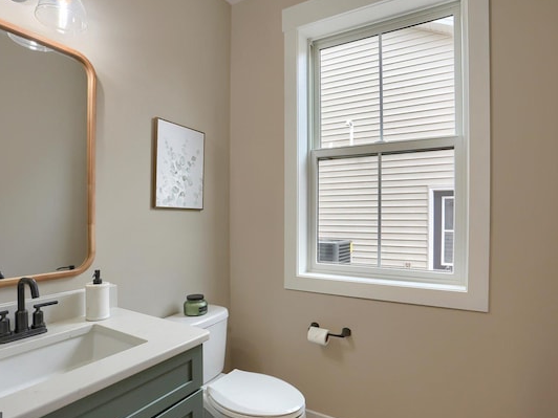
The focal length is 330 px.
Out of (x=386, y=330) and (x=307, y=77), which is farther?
(x=307, y=77)

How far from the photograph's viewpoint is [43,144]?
1213 millimetres

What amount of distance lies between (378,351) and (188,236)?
1.18 meters

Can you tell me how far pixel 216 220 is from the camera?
2049 millimetres

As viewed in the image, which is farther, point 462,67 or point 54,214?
point 462,67

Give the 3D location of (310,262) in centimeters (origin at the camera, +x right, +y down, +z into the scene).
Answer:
(19, 32, 202)

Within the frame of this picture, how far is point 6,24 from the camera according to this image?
3.59ft

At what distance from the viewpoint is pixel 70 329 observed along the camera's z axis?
112cm

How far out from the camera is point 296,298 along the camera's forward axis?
1.93 meters

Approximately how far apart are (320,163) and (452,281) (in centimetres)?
94

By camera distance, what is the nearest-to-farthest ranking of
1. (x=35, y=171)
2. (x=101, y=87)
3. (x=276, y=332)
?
(x=35, y=171) < (x=101, y=87) < (x=276, y=332)

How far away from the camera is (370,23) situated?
1.89m

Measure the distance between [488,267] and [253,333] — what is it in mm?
1323

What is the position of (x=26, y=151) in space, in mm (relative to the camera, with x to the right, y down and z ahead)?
(-908, -208, 1163)

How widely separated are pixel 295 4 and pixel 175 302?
1812 mm

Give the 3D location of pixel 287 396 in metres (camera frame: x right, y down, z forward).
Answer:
(0.04, 0.82, 1.45)

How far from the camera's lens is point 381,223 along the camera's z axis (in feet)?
6.14

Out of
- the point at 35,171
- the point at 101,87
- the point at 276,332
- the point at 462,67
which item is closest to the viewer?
the point at 35,171

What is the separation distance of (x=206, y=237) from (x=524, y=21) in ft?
6.00

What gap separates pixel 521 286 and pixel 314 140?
1258mm

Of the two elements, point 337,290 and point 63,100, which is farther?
point 337,290

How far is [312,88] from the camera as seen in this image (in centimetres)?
206

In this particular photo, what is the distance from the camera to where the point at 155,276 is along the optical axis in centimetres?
164
